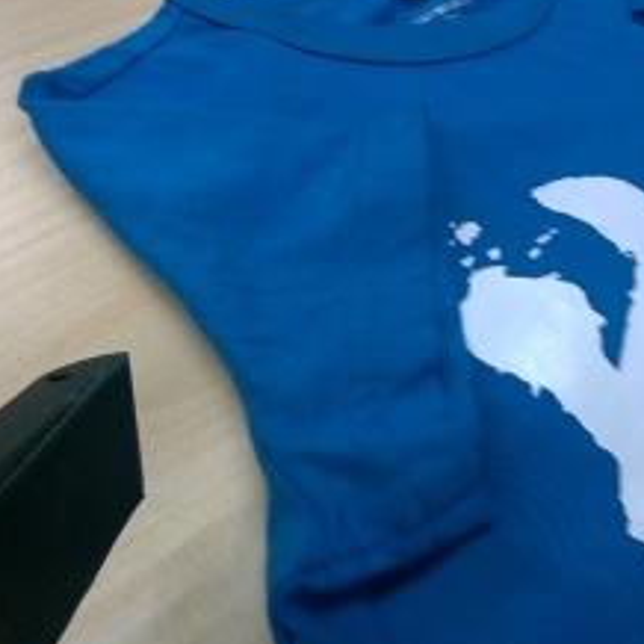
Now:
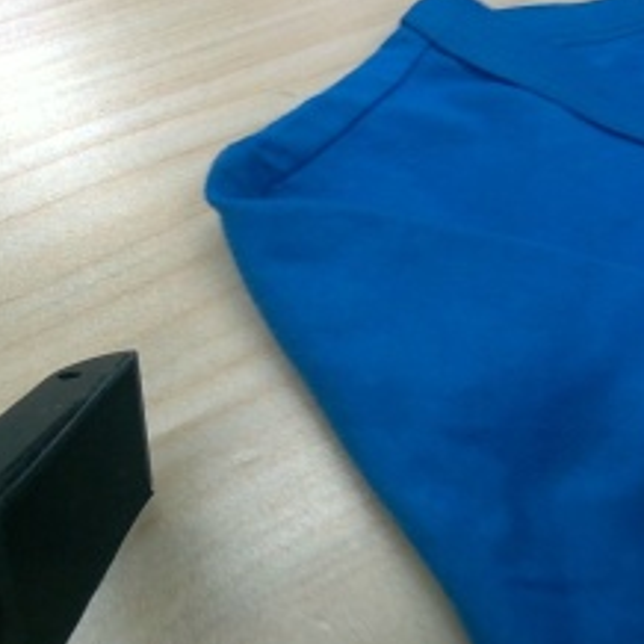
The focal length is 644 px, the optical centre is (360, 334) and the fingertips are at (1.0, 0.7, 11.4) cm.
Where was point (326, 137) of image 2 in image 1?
[111, 73]
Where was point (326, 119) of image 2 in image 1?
[111, 61]
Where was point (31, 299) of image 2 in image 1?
out of view
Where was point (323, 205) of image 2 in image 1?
[105, 106]
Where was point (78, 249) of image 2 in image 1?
out of view
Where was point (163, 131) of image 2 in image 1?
out of view
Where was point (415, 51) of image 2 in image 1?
[175, 17]
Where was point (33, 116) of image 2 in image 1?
out of view
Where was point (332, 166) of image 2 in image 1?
[116, 90]
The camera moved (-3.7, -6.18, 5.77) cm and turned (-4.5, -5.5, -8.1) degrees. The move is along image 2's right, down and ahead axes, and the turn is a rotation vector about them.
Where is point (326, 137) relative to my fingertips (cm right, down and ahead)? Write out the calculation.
Match in image 1: (111, 73)
Lens distortion: small
With the camera's turn undone = (111, 73) rotated by (4.5, 5.5, 8.1) degrees = (214, -8)
Disparity in y = -8 - 137 = -145 px
Pixels from centre = -8 - 334 = -342 px
Depth = (focal length · move down - pixels from centre · move ahead) / disparity = (644 · (-6.18) - (-342) · 5.77) / (-145) = (-3979.92 - (-1973.34)) / (-145) = -2006.58 / (-145) = 13.8 cm
Right of the camera = (x - centre x) · depth / focal length = (326 - 360) · 13.8 / 644 = -0.7 cm
Down from the camera = (y - centre y) · depth / focal length = (137 - 334) · 13.8 / 644 = -4.2 cm
Offset = (right, down, depth) - fingertips = (-0.7, -4.2, 13.8) - (1.0, 0.7, 11.4) = (-1.7, -4.9, 2.4) cm
Between the fingers? no
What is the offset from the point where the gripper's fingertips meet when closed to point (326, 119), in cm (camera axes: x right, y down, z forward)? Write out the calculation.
Match in image 1: (111, 61)
Lens distortion: small
With the camera's turn undone = (111, 61) rotated by (4.5, 5.5, 8.1) degrees = (216, -20)
Disparity in y = -20 - 119 = -139 px
Pixels from centre = -20 - 334 = -354 px
Depth = (focal length · move down - pixels from centre · move ahead) / disparity = (644 · (-6.18) - (-354) · 5.77) / (-139) = (-3979.92 - (-2042.58)) / (-139) = -1937.34 / (-139) = 13.9 cm
Right of the camera = (x - centre x) · depth / focal length = (326 - 360) · 13.9 / 644 = -0.7 cm
Down from the camera = (y - centre y) · depth / focal length = (119 - 334) · 13.9 / 644 = -4.6 cm
Offset = (right, down, depth) - fingertips = (-0.7, -4.6, 13.9) - (1.0, 0.7, 11.4) = (-1.7, -5.3, 2.5) cm
Between the fingers? no
